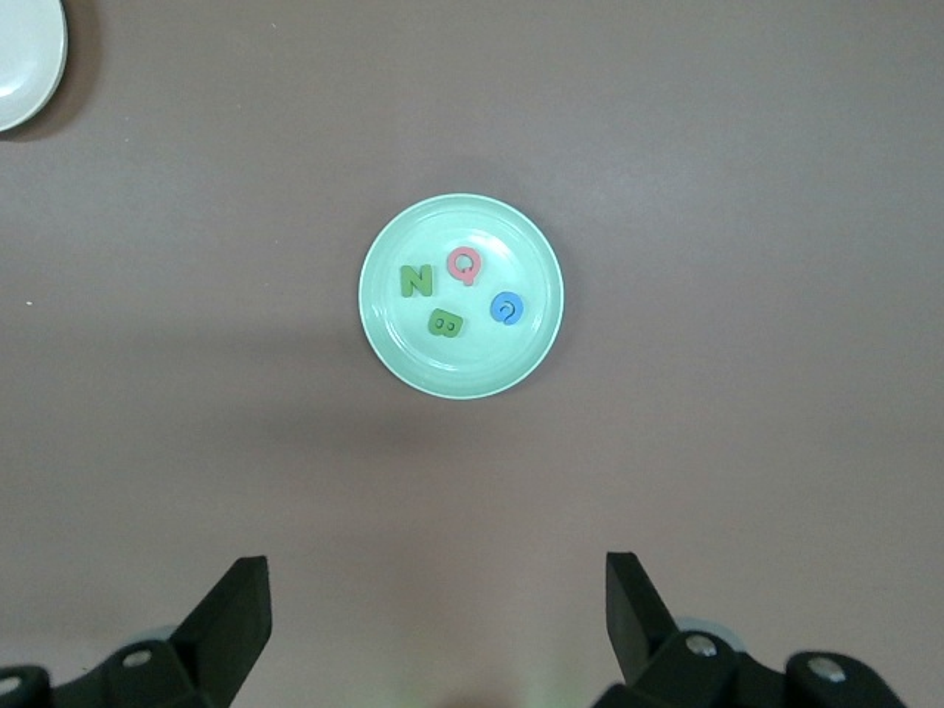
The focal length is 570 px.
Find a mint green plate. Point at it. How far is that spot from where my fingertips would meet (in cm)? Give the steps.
Where the fingertips would meet: pixel (437, 564), depth ~ 16.4 cm
Mint green plate: pixel (460, 295), depth ~ 57.3 cm
Ahead = object depth - fingertip depth = 57.3 - 16.4 = 40.9 cm
Right of the fingertips ~ -0.4 cm
Down from the fingertips ~ -12.0 cm
Total distance = sqrt(ahead**2 + right**2 + down**2) = sqrt(40.9**2 + (-0.4)**2 + (-12.0)**2) = 42.6 cm
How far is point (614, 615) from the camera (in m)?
0.136
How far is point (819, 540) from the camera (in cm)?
60.9
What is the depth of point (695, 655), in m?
0.101
